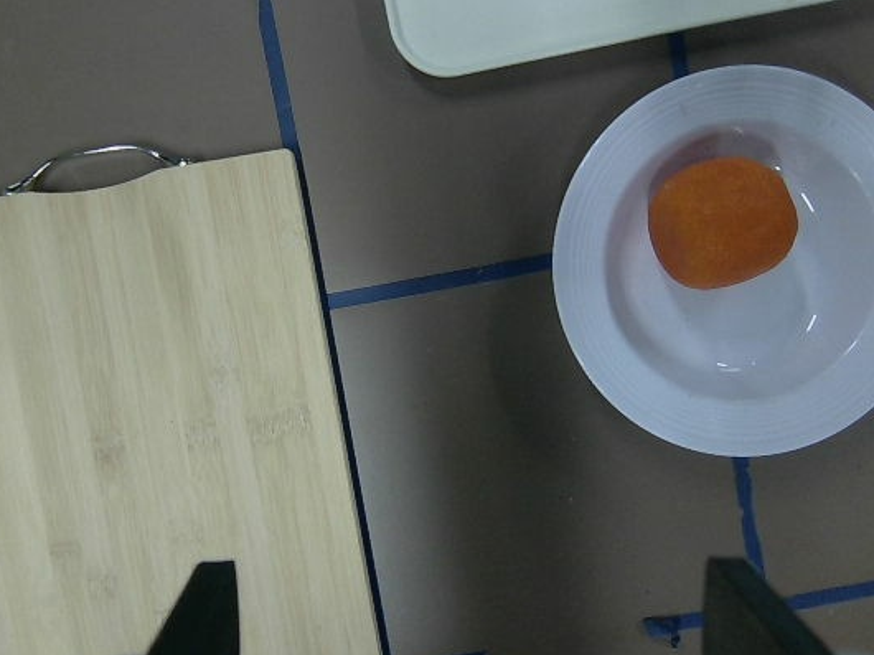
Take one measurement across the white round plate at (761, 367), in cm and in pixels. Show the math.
Physical size: about 22.2 cm
Edges: (740, 66), (740, 454)
Size in pixels = 454 - 66 = 388 px
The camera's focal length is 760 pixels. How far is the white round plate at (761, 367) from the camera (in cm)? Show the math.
Depth = focal length * physical size / size in pixels = 760 * 22.2 / 388 = 43.5 cm
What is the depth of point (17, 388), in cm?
46.6
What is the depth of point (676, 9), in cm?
46.0
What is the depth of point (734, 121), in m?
0.439
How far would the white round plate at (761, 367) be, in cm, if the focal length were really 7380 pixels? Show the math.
Depth = focal length * physical size / size in pixels = 7380 * 22.2 / 388 = 422.3 cm
